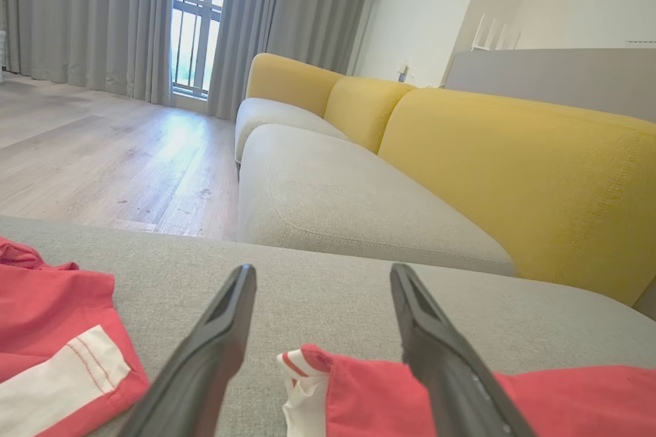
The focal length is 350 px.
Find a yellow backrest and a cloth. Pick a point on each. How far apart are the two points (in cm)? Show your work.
Yellow backrest: pixel (578, 182), depth ≈ 69.3 cm
Cloth: pixel (626, 428), depth ≈ 22.5 cm
Difference in the image plane ≈ 41.2 cm
Depth difference = 69.3 - 22.5 = 46.8 cm
Distance = √(difference in the image plane² + depth difference²) = √(41.2² + 46.8²) = 62.4 cm
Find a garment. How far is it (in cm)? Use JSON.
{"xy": [5, 368], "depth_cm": 16.7}
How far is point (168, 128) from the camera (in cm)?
242.3
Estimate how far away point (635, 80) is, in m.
0.892
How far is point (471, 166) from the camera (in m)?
1.012
